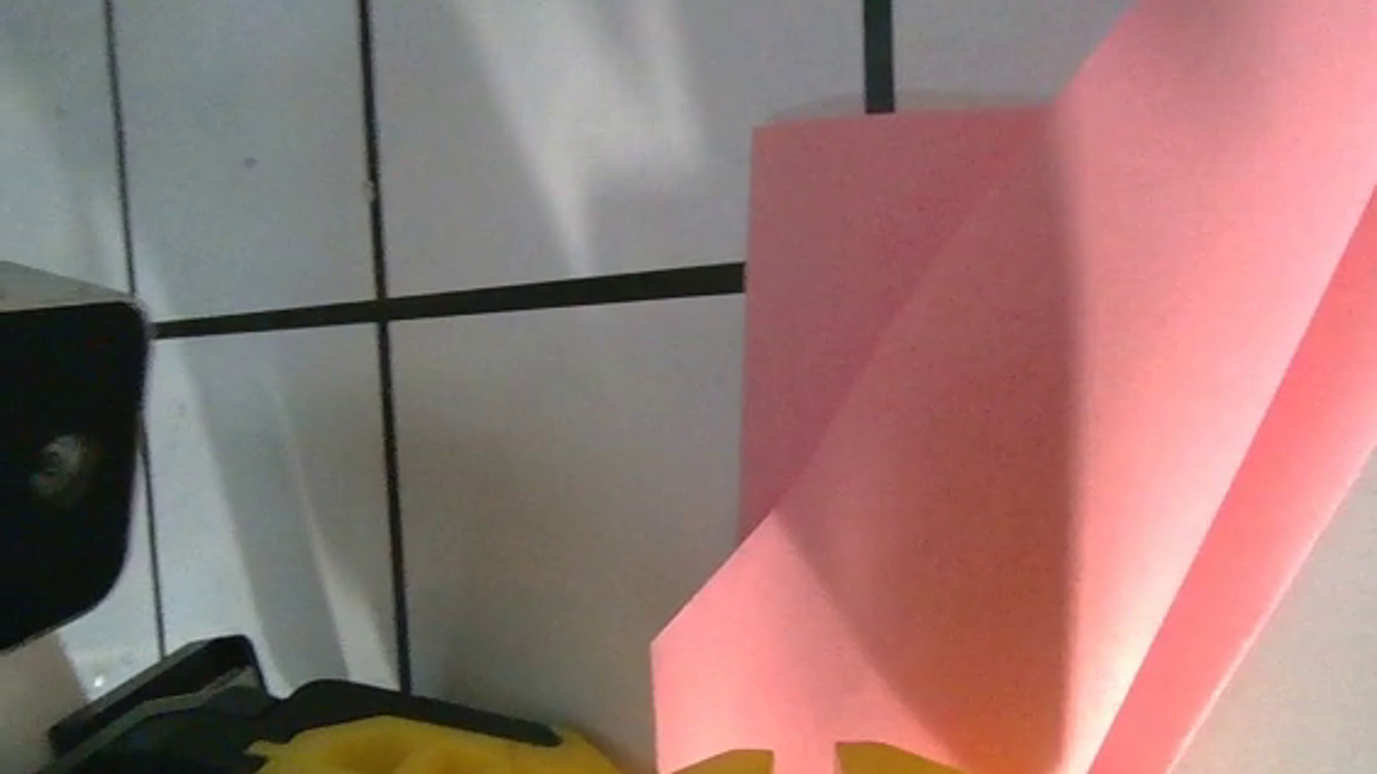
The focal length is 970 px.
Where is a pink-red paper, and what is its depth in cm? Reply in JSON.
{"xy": [1087, 345], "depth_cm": 9.8}
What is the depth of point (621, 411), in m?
0.14
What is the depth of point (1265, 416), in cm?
8.9
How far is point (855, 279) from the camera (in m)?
0.11
